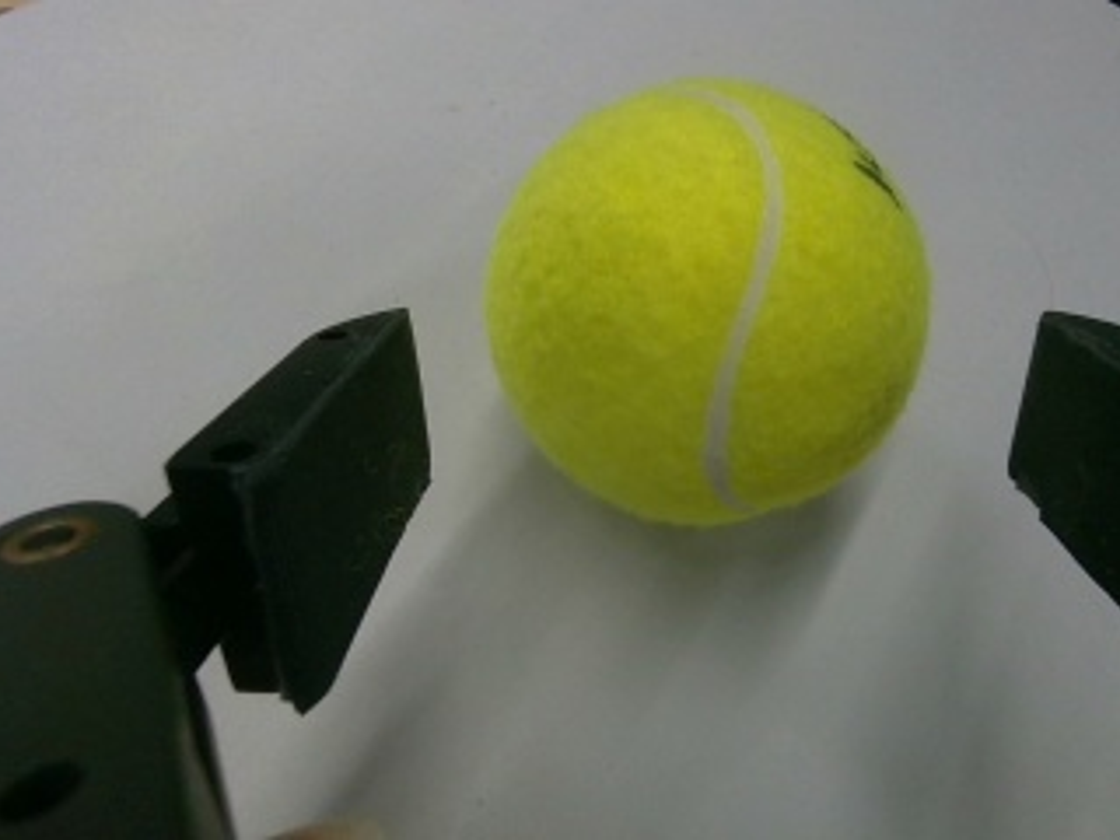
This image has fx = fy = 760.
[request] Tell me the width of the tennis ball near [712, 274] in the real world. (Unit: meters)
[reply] 0.060 meters
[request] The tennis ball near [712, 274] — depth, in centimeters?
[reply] 8.9 centimeters
